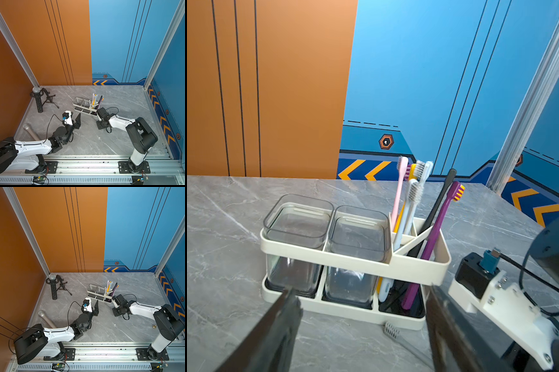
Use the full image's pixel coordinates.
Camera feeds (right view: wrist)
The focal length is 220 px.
What's the straight-line gap from fingertip to the white holder located at 355,262?
Approx. 16.0 cm.
